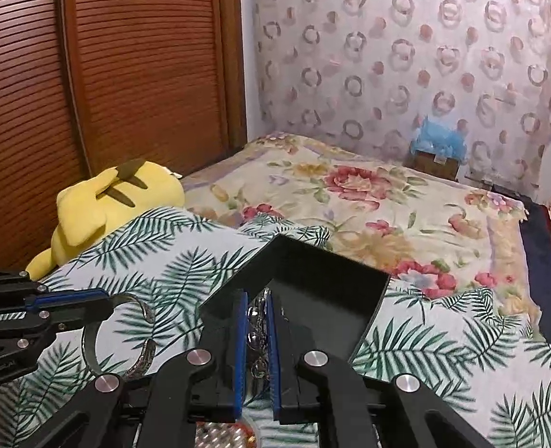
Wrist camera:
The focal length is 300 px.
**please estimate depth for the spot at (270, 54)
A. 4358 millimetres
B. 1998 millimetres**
B.

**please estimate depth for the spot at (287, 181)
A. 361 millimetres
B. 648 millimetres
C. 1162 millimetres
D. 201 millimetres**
C.

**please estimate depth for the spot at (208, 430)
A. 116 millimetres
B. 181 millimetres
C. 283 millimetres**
B.

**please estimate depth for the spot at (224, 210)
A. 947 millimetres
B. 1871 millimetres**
A.

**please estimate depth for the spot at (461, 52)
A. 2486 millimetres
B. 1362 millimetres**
B.

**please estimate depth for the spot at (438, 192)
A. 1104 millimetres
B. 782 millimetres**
A.

